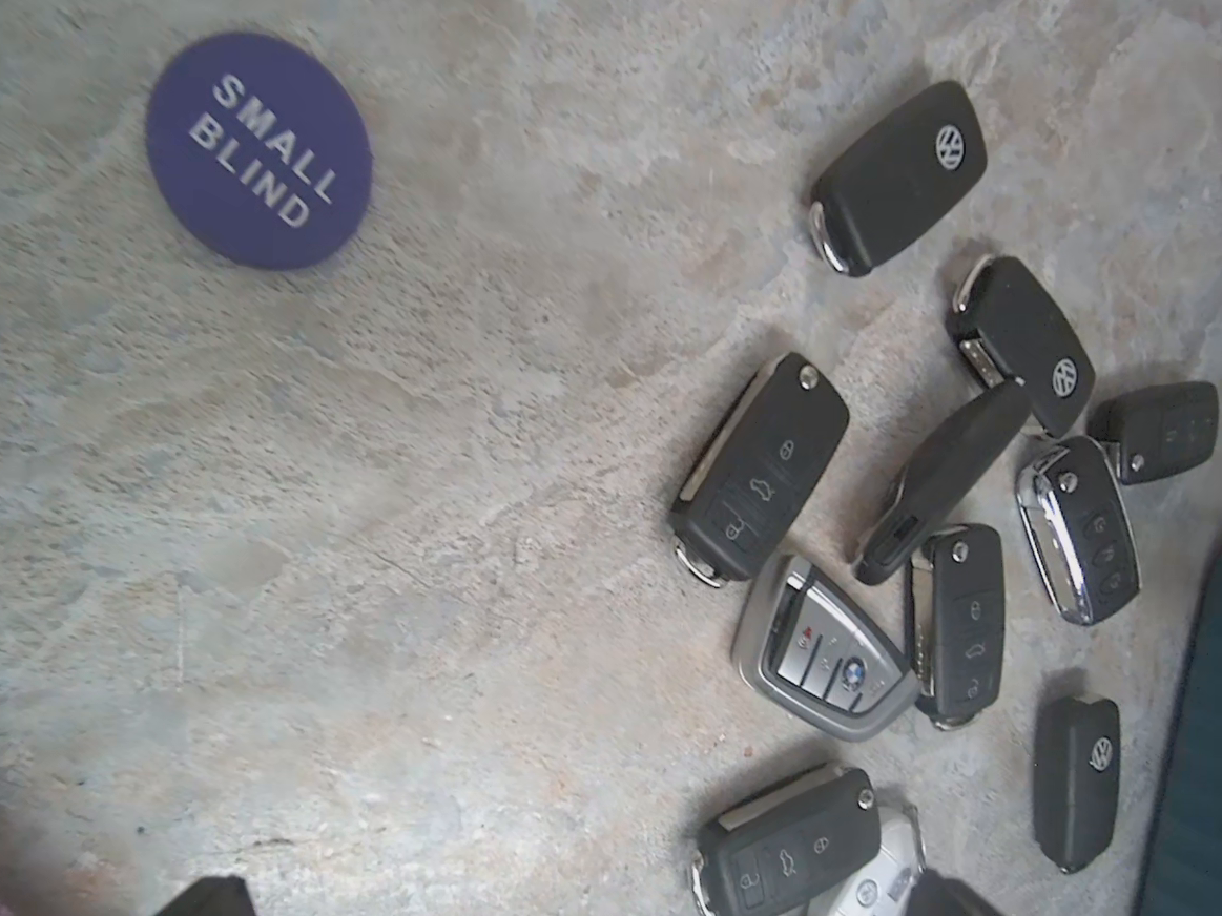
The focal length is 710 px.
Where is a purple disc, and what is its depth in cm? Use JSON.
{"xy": [254, 124], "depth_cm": 15.7}
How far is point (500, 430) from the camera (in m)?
0.188
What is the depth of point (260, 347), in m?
0.164
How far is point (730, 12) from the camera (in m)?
0.203
